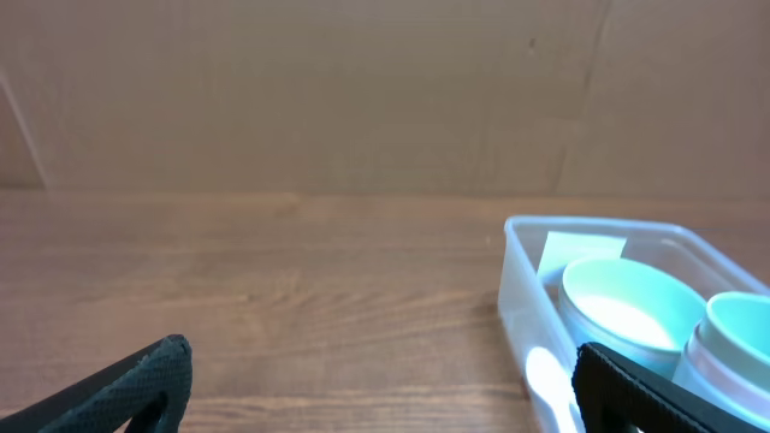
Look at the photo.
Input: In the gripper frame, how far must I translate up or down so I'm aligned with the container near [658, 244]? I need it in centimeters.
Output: Down by 12.0 centimeters.
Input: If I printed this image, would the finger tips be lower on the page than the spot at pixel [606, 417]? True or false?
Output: False.
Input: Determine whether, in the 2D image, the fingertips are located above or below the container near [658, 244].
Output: Below.
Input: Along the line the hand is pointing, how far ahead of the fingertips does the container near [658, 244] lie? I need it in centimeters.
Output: 26.2 centimeters.
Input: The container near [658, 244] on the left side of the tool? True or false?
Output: False.
